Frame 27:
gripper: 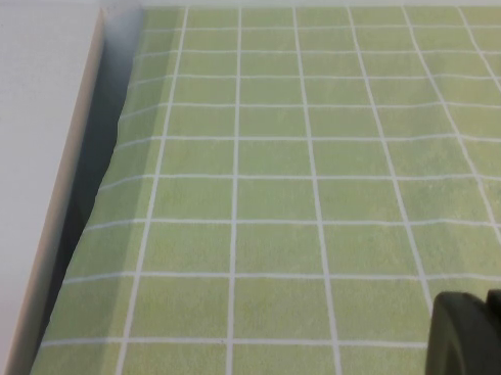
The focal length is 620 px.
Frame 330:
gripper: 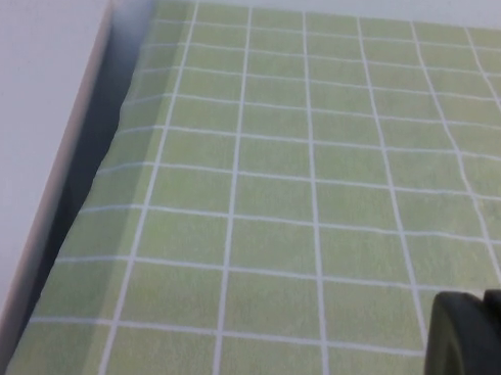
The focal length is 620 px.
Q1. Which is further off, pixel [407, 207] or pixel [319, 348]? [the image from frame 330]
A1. pixel [407, 207]

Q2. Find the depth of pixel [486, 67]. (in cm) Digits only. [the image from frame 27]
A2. 52.8

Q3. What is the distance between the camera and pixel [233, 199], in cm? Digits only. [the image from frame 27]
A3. 38.8

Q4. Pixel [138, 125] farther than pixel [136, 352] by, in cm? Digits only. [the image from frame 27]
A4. 15.4

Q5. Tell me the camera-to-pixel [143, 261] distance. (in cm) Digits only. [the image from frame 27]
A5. 34.5

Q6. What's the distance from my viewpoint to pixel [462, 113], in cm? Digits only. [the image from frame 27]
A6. 47.0

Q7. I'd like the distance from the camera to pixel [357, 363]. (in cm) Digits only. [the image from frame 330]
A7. 30.0

